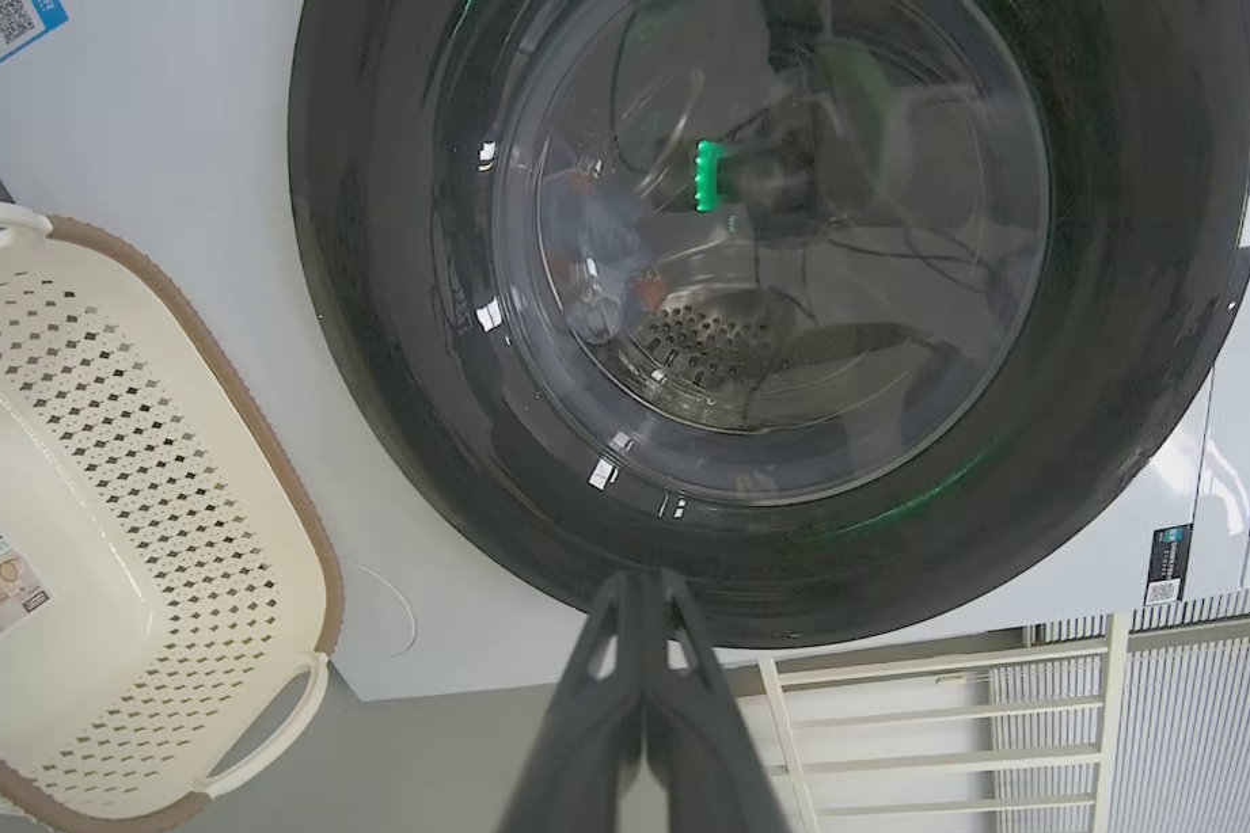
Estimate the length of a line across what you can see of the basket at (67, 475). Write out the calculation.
Real size ≈ 28.9 cm
Opposite edges: (67, 220), (67, 832)
Size in the image = 832 − 220 = 612 px
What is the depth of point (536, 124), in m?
0.35
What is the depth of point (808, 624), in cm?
40.8
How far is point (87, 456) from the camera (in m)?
0.42
